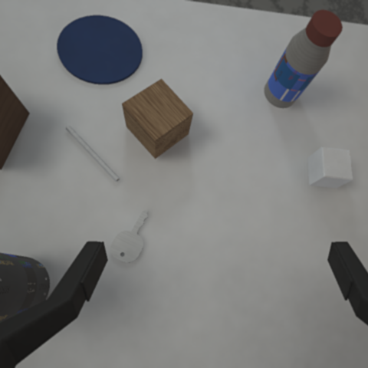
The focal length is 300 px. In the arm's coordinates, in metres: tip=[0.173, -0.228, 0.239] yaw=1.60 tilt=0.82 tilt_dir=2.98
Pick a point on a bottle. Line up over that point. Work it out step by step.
Bottle: at (303, 59)
Where the gripper would land, going straight down: (183, 265)
Offset right in the picture ~ 0.102 m
Offset up in the picture ~ 0.191 m
Picture right, in the arm's axes = (cos(yaw), sin(yaw)) = (cos(1.60), sin(1.60)) = (-0.029, 1.000)
Picture up, in the arm's axes = (-sin(yaw), cos(yaw)) = (-1.000, -0.029)
Move = offset right * picture right + offset up * picture up = 0.102 * (-0.029, 1.000) + 0.191 * (-1.000, -0.029) = (-0.194, 0.096) m
New position = tip + move = (0.173, -0.228) + (-0.194, 0.096) = (-0.021, -0.132) m
Distance to move = sqrt((-0.194)**2 + 0.096**2) = 0.216 m
Lined up to begin with (within 0.02 m)? 0.216 >= 0.02, so no
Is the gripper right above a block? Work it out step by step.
Block: at (157, 117)
Where the gripper would land, going straight down: (183, 265)
Offset right in the picture ~ -0.032 m
Offset up in the picture ~ 0.132 m
Picture right, in the arm's axes = (cos(yaw), sin(yaw)) = (cos(1.60), sin(1.60)) = (-0.029, 1.000)
Picture up, in the arm's axes = (-sin(yaw), cos(yaw)) = (-1.000, -0.029)
Move = offset right * picture right + offset up * picture up = -0.032 * (-0.029, 1.000) + 0.132 * (-1.000, -0.029) = (-0.131, -0.036) m
New position = tip + move = (0.173, -0.228) + (-0.131, -0.036) = (0.042, -0.264) m
Distance to move = sqrt((-0.131)**2 + (-0.036)**2) = 0.136 m
Lined up (within 0.02 m)? 0.136 >= 0.02, so no
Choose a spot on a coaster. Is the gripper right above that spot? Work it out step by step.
Coaster: at (100, 50)
Where the gripper would land, going straight down: (183, 265)
Offset right in the picture ~ -0.100 m
Offset up in the picture ~ 0.230 m
Picture right, in the arm's axes = (cos(yaw), sin(yaw)) = (cos(1.60), sin(1.60)) = (-0.029, 1.000)
Picture up, in the arm's axes = (-sin(yaw), cos(yaw)) = (-1.000, -0.029)
Move = offset right * picture right + offset up * picture up = -0.100 * (-0.029, 1.000) + 0.230 * (-1.000, -0.029) = (-0.227, -0.107) m
New position = tip + move = (0.173, -0.228) + (-0.227, -0.107) = (-0.054, -0.335) m
Distance to move = sqrt((-0.227)**2 + (-0.107)**2) = 0.251 m
Lined up (within 0.02 m)? 0.251 >= 0.02, so no
